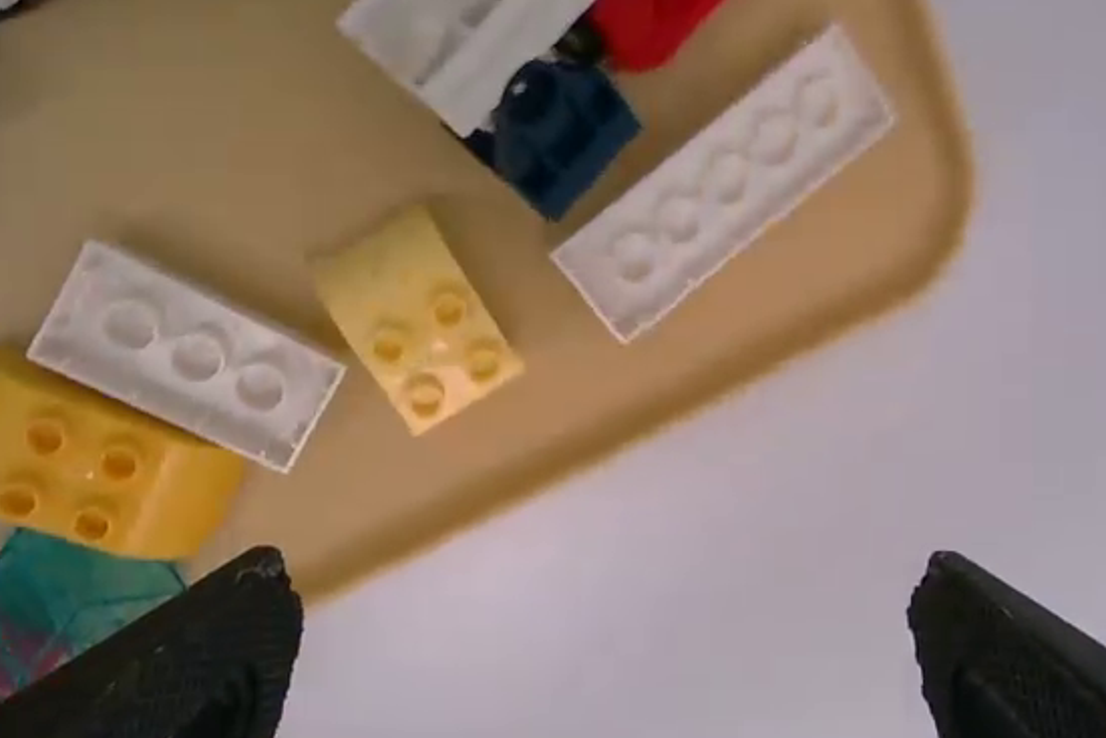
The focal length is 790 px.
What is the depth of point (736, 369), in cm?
23.0
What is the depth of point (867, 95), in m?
0.212
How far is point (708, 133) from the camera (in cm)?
20.6
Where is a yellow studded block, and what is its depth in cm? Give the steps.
Pixel: (395, 290)
Edges: (365, 240), (467, 404)
Apparent size = √((467 − 365)² + (404 − 240)²) = 193 px
True size ≈ 4.8 cm
Depth = focal length × true size / apparent size = 790 × 4.8 / 193 = 19.6 cm
